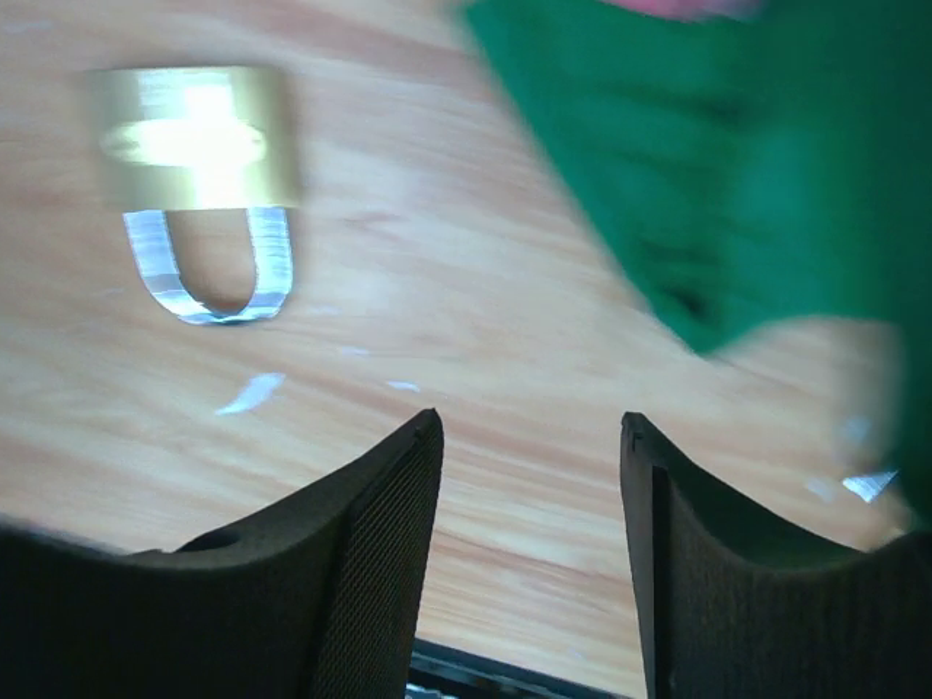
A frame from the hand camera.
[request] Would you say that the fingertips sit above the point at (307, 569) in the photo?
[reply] yes
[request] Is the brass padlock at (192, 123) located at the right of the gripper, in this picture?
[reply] no
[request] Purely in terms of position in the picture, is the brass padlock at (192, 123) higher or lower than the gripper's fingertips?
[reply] higher
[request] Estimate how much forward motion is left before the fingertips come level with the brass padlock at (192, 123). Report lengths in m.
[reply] 0.131 m
